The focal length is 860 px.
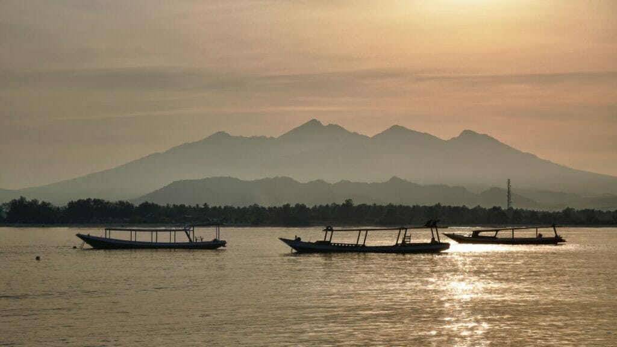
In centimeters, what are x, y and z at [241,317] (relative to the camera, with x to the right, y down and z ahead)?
(-595, 1285, 7656)

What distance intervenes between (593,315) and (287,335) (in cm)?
2989

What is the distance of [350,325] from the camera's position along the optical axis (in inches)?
2815

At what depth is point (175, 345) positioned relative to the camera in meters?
63.1

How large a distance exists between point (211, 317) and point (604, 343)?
33437mm

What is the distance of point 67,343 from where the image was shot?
63.8 meters

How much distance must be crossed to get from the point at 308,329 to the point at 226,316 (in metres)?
10.8

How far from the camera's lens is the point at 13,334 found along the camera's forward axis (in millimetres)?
67812

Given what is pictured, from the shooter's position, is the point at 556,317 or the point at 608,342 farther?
the point at 556,317

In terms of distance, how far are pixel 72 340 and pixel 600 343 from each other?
3964 cm

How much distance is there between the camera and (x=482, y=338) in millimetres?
65438

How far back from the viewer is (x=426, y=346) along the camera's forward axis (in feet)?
205

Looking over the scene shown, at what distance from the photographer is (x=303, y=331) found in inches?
2699

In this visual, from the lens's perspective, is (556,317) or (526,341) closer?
(526,341)

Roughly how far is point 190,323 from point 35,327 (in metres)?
12.8

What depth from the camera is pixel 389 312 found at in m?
79.8

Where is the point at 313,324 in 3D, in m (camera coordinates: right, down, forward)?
(0.43, 12.68, 71.94)

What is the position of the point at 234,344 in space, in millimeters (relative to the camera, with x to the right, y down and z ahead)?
(-5473, 12609, 63000)

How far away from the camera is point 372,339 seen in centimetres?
6481

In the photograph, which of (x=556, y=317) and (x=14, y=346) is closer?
(x=14, y=346)

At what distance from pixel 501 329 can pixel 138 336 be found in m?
29.1
